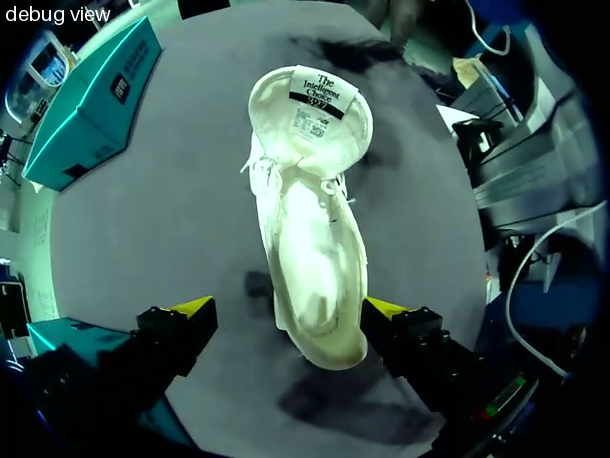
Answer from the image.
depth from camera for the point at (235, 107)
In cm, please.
about 26.6 centimeters
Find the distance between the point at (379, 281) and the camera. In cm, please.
about 24.3 centimeters
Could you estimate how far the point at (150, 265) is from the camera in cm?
about 22.4 centimeters
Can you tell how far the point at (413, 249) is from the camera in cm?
about 25.2 centimeters
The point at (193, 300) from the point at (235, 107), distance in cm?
about 28.8 centimeters
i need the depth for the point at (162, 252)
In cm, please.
about 22.9 centimeters
